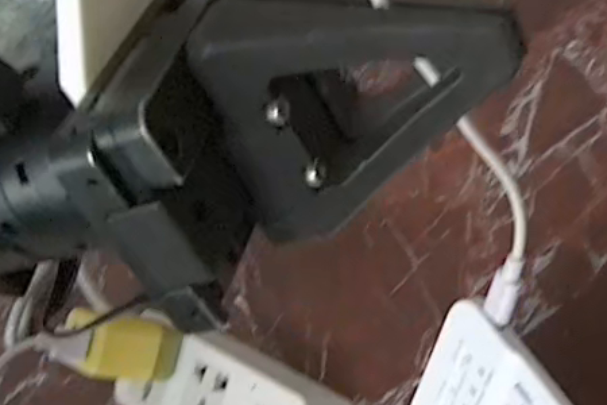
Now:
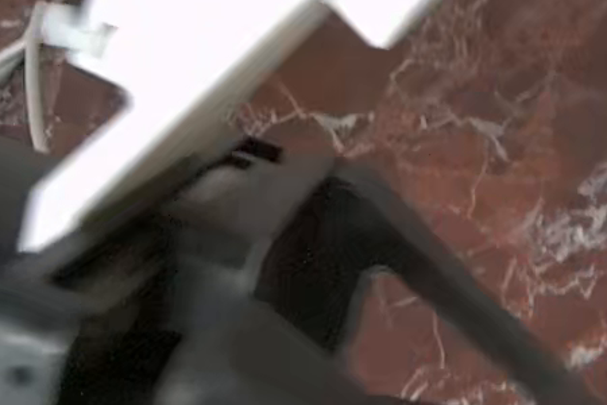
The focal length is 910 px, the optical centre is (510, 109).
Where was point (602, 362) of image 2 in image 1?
[557, 262]
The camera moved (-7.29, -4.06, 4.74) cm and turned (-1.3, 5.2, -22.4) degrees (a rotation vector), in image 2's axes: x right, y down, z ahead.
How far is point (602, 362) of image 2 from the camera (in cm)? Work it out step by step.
In image 1: (557, 262)
Lens distortion: small, but non-square pixels can throw off triangulation
Estimated depth ~ 34.8 cm
